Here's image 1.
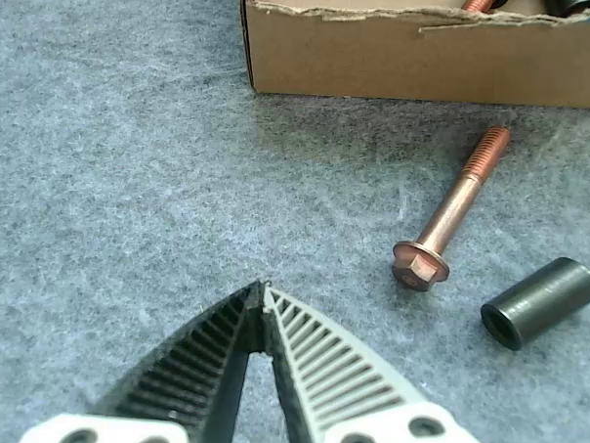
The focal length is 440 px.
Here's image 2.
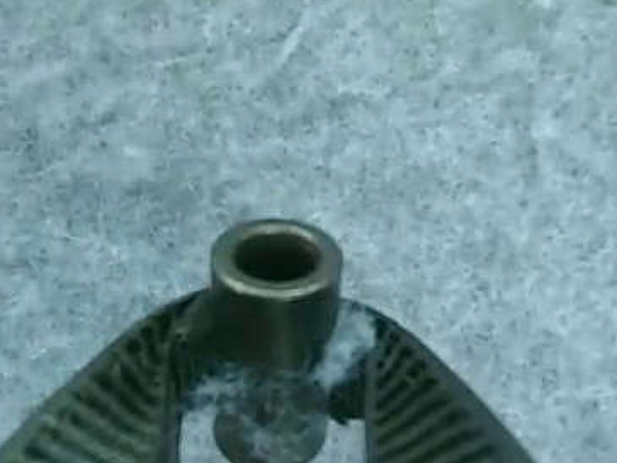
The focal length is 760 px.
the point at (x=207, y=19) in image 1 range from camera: 19.2 cm
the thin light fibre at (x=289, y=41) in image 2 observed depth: 16.5 cm
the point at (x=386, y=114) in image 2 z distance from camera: 16.0 cm
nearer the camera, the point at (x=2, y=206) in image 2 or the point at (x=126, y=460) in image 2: The point at (x=126, y=460) in image 2
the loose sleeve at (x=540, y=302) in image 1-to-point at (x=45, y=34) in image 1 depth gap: 4.7 cm
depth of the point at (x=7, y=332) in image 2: 17.2 cm
